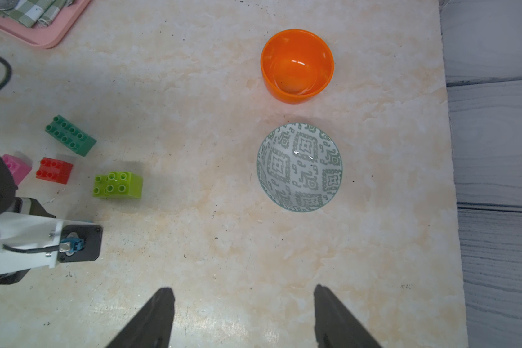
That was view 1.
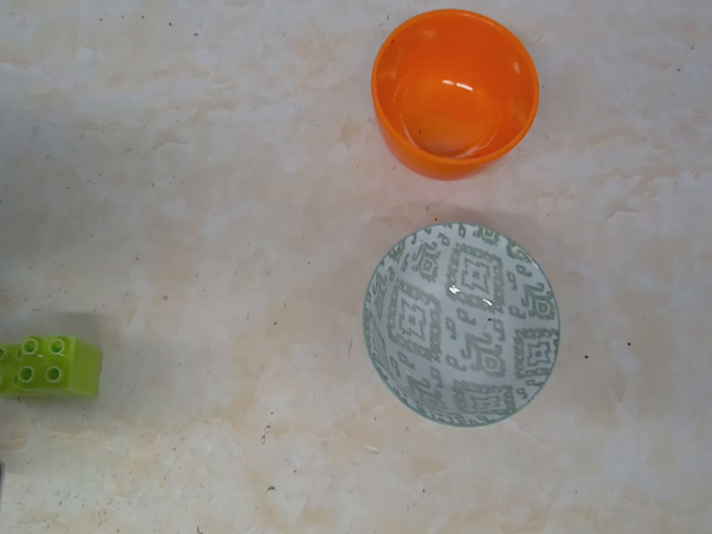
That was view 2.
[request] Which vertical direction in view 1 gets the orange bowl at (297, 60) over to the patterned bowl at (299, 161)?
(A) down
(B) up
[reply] A
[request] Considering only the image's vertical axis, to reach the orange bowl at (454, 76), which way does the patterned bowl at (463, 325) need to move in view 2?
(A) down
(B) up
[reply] B
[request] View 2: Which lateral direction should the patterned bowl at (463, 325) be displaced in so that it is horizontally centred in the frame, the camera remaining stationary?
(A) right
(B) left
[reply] B
